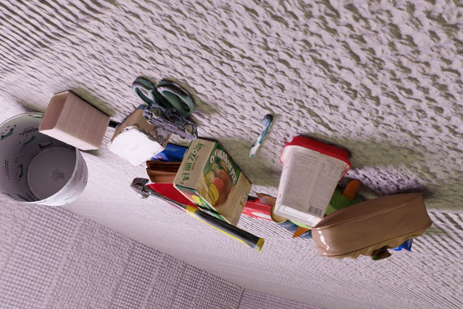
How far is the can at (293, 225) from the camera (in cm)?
113.1
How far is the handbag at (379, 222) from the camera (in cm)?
86.0
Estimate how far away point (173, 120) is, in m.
0.82
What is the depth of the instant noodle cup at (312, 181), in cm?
81.8
